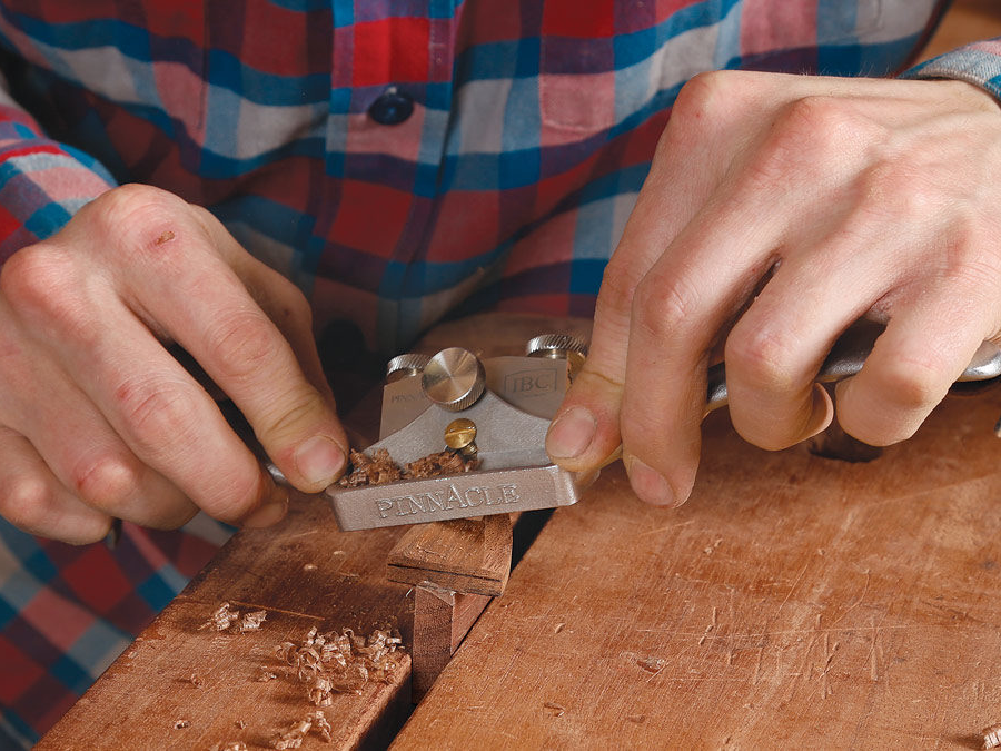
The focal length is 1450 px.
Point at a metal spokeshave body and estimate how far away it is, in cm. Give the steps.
Location: (515, 425)
Edge pixels: (275, 473), (990, 345)
Size in pixels = √((990 - 275)² + (473 - 345)²) = 726 px
True size ≈ 17.5 cm
Distance = focal length · true size / size in pixels = 1450 · 17.5 / 726 = 35.0 cm
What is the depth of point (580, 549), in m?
0.350
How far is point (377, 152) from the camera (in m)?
0.432
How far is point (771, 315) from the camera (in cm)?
30.1
